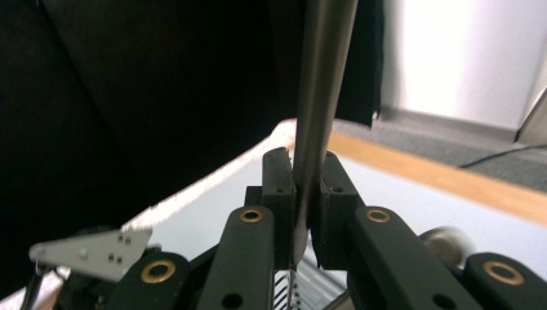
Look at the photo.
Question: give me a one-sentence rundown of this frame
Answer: A black gripper holds a shiny metal piece upright over a pale table, with dark fabric on the left and grey floor behind.

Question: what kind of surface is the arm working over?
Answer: a pale tabletop with a wood-coloured edge

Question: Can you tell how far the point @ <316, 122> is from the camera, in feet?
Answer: 0.2

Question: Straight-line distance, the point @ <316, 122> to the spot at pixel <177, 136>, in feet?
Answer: 4.0

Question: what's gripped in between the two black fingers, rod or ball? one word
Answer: rod

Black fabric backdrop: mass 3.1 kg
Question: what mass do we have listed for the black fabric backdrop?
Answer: 3.1 kg

